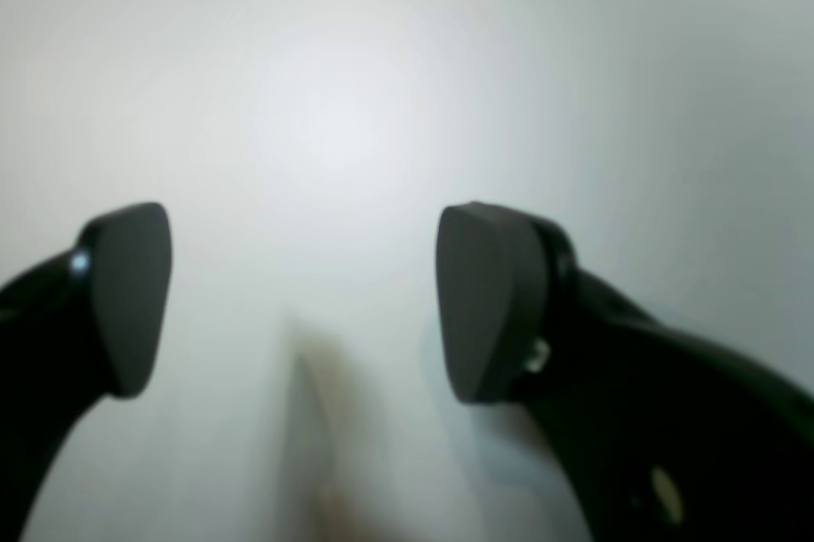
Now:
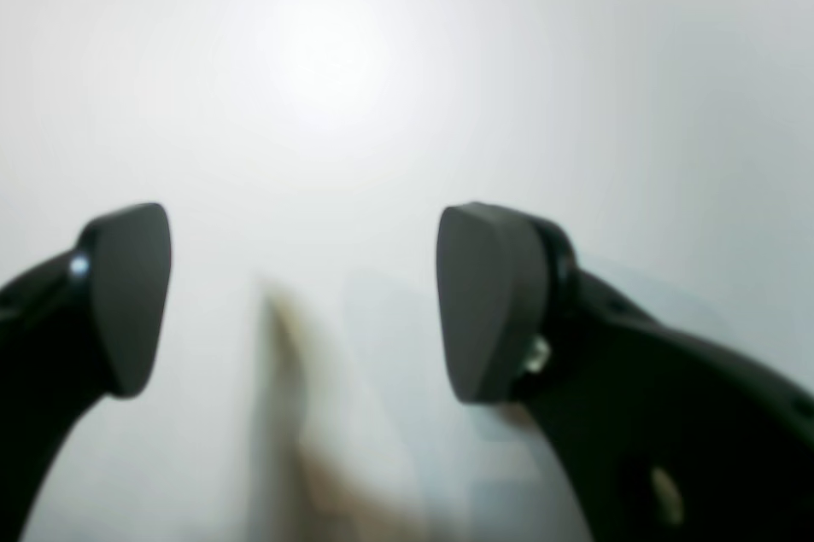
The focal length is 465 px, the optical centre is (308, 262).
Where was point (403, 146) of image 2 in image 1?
[416, 296]
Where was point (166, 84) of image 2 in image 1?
[212, 225]
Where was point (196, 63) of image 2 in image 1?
[239, 210]
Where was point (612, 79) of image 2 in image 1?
[593, 257]
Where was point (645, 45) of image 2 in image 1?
[619, 232]
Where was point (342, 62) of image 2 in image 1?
[365, 221]
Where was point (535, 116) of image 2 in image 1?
hidden
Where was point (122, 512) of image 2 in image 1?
out of view
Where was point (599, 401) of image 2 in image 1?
on the gripper
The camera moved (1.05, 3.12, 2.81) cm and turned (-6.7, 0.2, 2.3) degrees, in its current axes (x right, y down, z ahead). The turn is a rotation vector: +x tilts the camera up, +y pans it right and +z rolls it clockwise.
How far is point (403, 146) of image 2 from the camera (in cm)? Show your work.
Match in image 1: (416, 296)
Lens distortion: small
Without the rotation = (416, 296) rotated by (6.7, -0.2, -2.3) degrees = (414, 237)
Parallax in y = 237 - 146 = 91 px
Pixels from centre = 237 - 262 = -25 px
Depth = (focal length × move down - pixels from centre × move ahead) / parallax = (465 × 3.12 - (-25) × 2.81) / 91 = (1450.8 - (-70.25)) / 91 = 1521.05 / 91 = 16.7 cm
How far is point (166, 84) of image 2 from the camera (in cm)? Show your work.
Match in image 1: (212, 225)
Lens distortion: small
Without the rotation = (212, 225) rotated by (6.7, -0.2, -2.3) degrees = (206, 173)
Parallax in y = 173 - 84 = 89 px
Pixels from centre = 173 - 262 = -89 px
Depth = (focal length × move down - pixels from centre × move ahead) / parallax = (465 × 3.12 - (-89) × 2.81) / 89 = (1450.8 - (-250.09)) / 89 = 1700.89 / 89 = 19.1 cm
